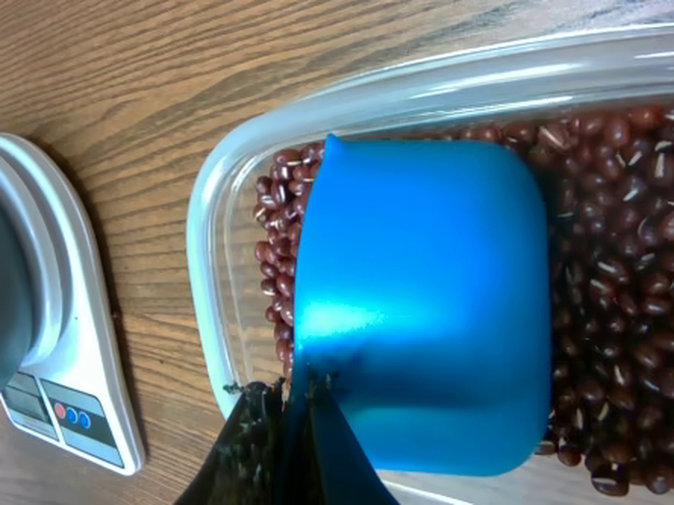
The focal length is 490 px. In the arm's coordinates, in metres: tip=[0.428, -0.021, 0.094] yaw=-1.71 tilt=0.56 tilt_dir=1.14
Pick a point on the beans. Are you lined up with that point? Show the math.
Beans: at (668, 263)
Going straight down, the gripper lands at: (330, 380)
Gap right in the picture ≈ 0.059 m
Gap up in the picture ≈ 0.024 m
Picture right, in the arm's axes = (cos(yaw), sin(yaw)) = (cos(-1.71), sin(-1.71)) = (-0.139, -0.990)
Picture up, in the arm's axes = (-sin(yaw), cos(yaw)) = (0.990, -0.139)
Move = gap right × picture right + gap up × picture up = 0.059 × (-0.139, -0.990) + 0.024 × (0.990, -0.139) = (0.016, -0.062) m
Target = tip + move = (0.428, -0.021) + (0.016, -0.062) = (0.444, -0.083) m
Length of the move = √(0.016² + (-0.062)²) = 0.064 m
Lined up (within 0.02 m)? 0.064 ≥ 0.02, so no
